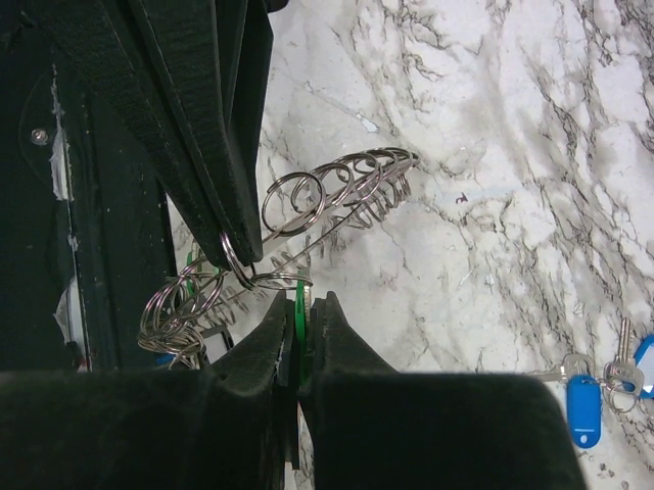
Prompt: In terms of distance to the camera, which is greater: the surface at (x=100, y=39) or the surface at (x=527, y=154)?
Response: the surface at (x=527, y=154)

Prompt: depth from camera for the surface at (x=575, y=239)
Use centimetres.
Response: approximately 29.3 cm

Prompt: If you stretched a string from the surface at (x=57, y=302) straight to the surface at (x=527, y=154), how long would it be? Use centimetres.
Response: approximately 35.1 cm

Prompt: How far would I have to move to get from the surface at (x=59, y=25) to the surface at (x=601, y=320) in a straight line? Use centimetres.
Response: approximately 33.7 cm

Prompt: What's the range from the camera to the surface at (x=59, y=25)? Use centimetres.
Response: approximately 7.4 cm

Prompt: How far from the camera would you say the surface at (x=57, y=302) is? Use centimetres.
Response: approximately 26.7 cm

